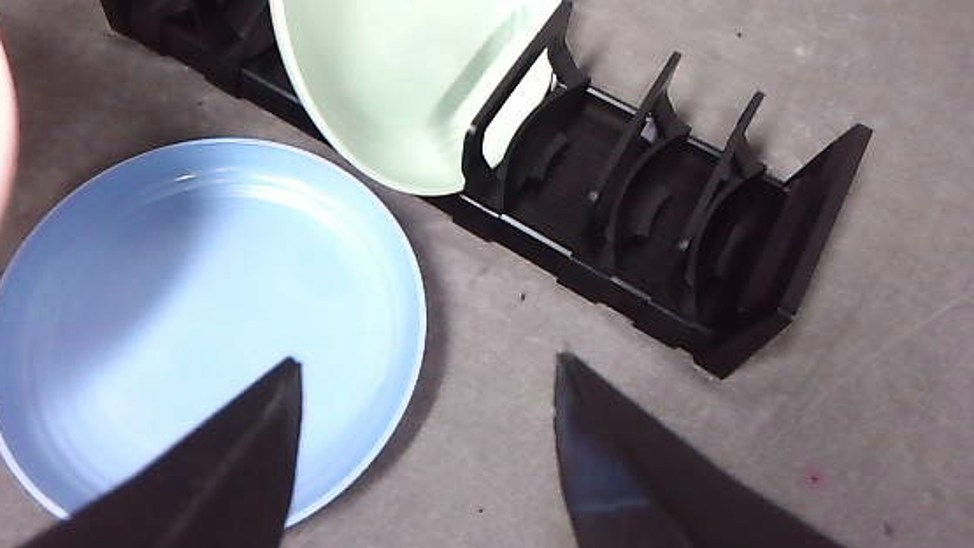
If the camera were level and pointing due south, would the black plate rack near 676,204 be toward the east or west?
West.

If this photo were flipped left to right, which half would the part of the black plate rack near 676,204 appear in, right or left?
Left.

If the wrist turned the camera away from the blue plate near 207,260, would it be turning right or left?
Right.

